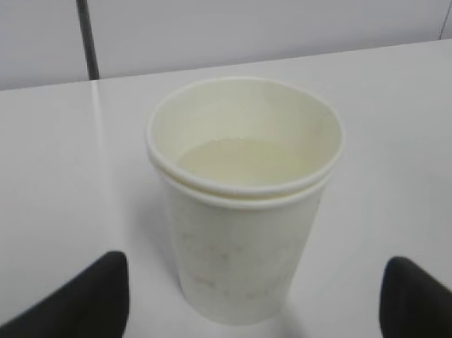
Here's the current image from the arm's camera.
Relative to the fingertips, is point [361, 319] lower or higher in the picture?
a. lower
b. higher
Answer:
a
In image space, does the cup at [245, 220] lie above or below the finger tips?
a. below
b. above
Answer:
b
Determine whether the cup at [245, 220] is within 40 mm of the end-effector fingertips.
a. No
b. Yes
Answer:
b
